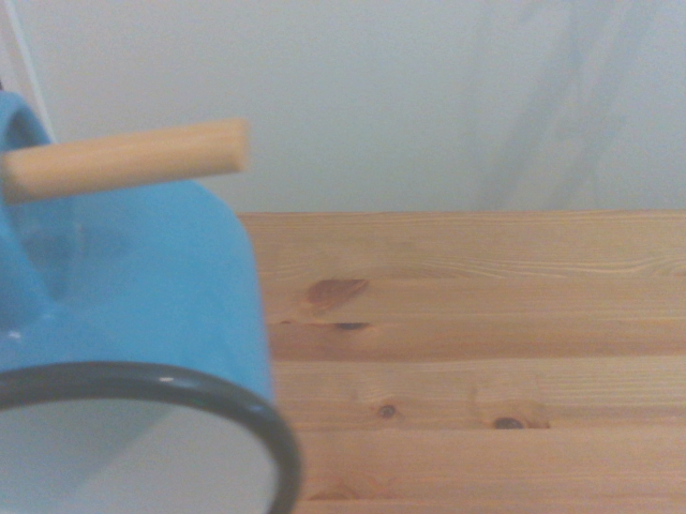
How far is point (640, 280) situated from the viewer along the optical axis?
524mm

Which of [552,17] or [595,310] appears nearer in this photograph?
[595,310]

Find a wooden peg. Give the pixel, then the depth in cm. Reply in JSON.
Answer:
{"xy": [130, 161], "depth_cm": 10.4}

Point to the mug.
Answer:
(140, 311)

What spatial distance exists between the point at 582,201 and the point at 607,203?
0.037 m

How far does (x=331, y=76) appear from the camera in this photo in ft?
2.654

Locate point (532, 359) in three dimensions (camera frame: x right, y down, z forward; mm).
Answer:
(137, 68, 465)

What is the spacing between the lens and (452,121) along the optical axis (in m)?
0.851

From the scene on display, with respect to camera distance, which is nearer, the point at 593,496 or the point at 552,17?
the point at 593,496

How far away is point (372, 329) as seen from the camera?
48.4cm

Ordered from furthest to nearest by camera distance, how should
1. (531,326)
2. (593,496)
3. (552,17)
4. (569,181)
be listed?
(569,181) > (552,17) > (531,326) > (593,496)

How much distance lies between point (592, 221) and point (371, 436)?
0.975ft

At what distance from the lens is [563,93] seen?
0.826 meters

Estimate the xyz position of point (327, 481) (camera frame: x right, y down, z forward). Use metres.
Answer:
(-0.008, 0.132, 0.396)

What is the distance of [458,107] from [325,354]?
0.486m

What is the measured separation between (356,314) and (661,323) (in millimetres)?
228

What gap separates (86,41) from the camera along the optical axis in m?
0.782

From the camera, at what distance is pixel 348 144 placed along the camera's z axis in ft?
2.857

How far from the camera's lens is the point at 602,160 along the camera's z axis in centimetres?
89.2
